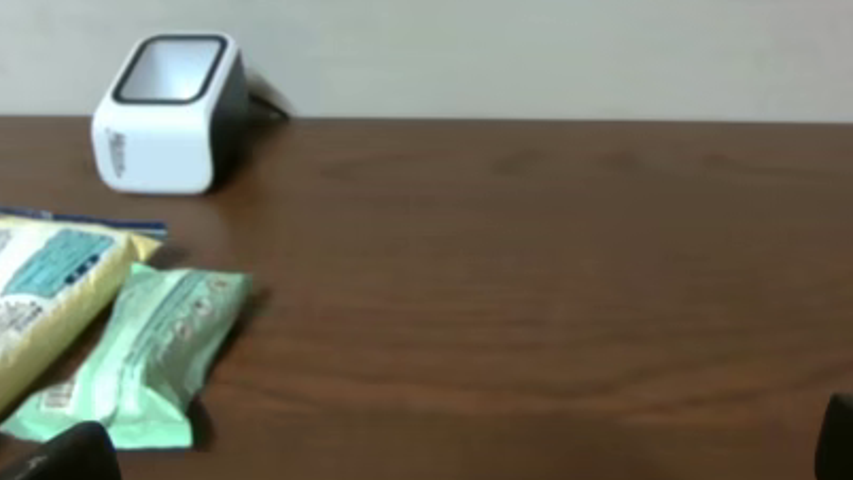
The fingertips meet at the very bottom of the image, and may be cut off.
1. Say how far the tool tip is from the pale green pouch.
approx 23.2cm
